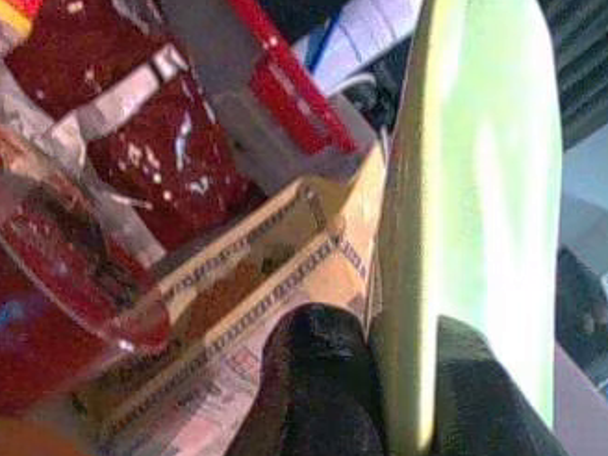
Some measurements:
camera-nearest of pixel <501, 380> and pixel <84, 154> - Pixel <501, 380>.
measured distance pixel <190, 377> to pixel <84, 154> - 5.1 inches.
camera-to-pixel <201, 6> distance - 18.6 inches.
pixel <110, 423> camera depth - 15.8 inches.
excess range of pixel <190, 377> relative to pixel <532, 234> - 9.0 inches.
